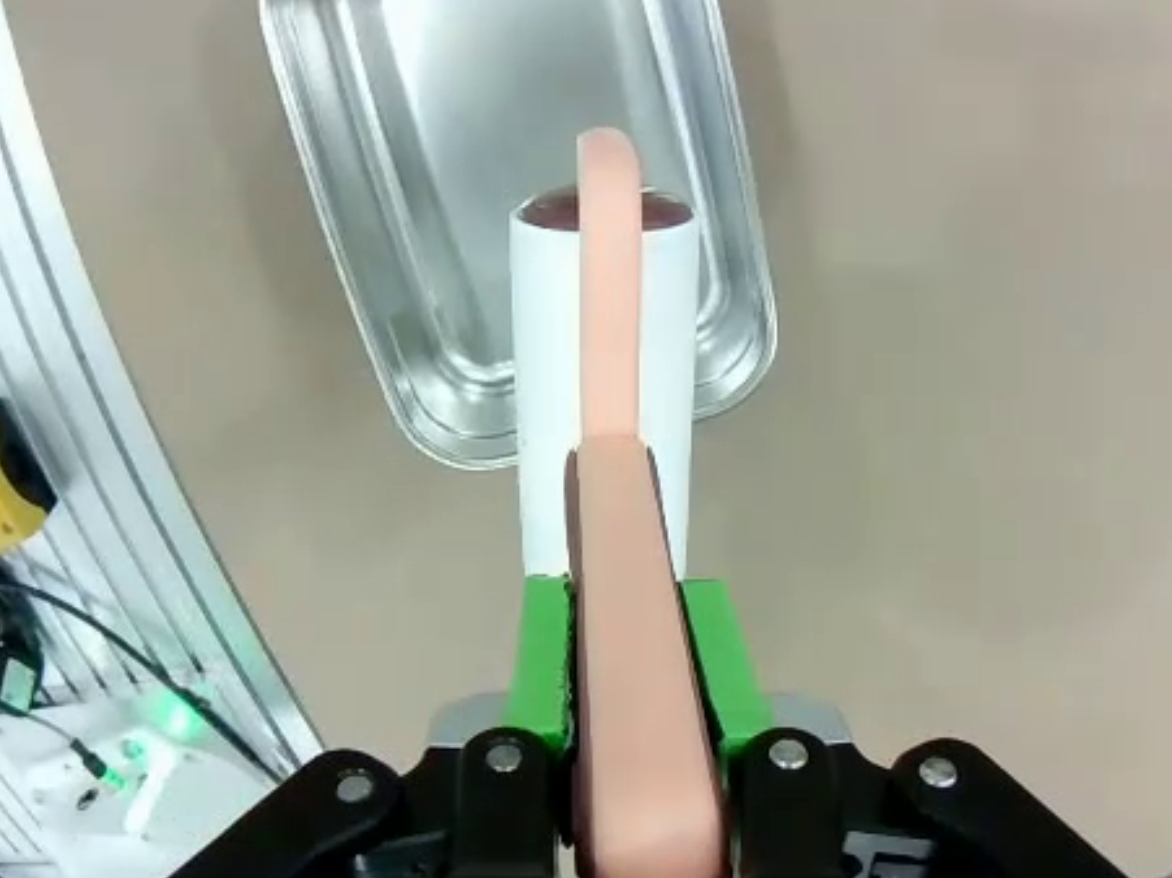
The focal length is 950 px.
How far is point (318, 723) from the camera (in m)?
0.42
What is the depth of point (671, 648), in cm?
12.7
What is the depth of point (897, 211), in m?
0.34
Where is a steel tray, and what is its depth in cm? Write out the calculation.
Pixel: (476, 11)
Edge pixels: (318, 205), (736, 100)
Span in pixels = √((736 - 318)² + (205 - 100)²) = 431 px
Real span ≈ 12.8 cm
Depth = focal length · real span / span in pixels = 950 · 12.8 / 431 = 28.2 cm
